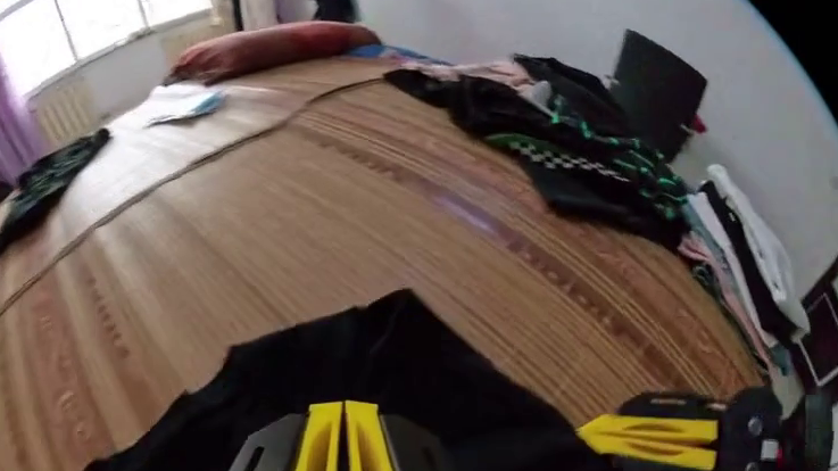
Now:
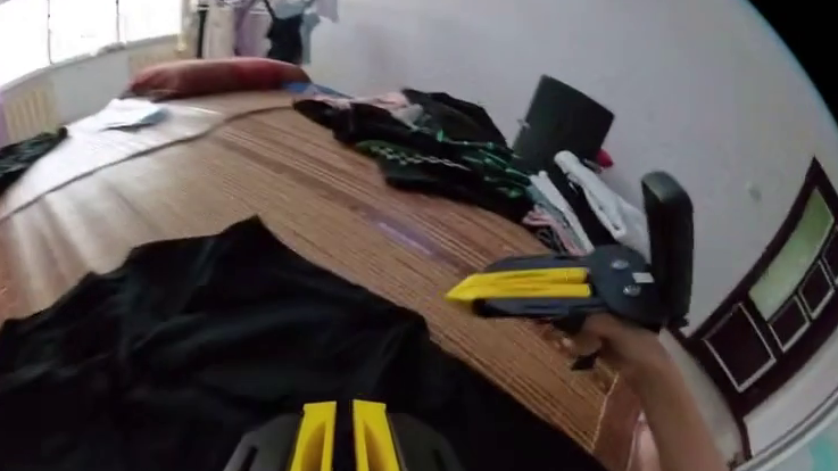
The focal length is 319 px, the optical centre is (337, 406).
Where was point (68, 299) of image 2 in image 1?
[158, 438]
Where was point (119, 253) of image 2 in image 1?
[211, 342]
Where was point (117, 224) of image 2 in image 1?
[195, 285]
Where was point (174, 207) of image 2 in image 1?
[271, 253]
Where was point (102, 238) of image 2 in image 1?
[179, 311]
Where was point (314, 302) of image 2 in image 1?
[508, 451]
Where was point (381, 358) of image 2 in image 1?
out of view
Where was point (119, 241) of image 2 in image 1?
[206, 319]
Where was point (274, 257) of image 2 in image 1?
[445, 367]
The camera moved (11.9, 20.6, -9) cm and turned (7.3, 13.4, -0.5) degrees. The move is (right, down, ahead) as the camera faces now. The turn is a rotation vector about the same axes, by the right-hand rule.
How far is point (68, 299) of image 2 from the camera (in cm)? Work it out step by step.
In image 1: (158, 438)
Lens distortion: too large to triangulate
Depth by eye: about 32.4 cm
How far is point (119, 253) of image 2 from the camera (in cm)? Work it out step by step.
In image 1: (211, 342)
Lens distortion: too large to triangulate
Depth by eye: about 39.8 cm
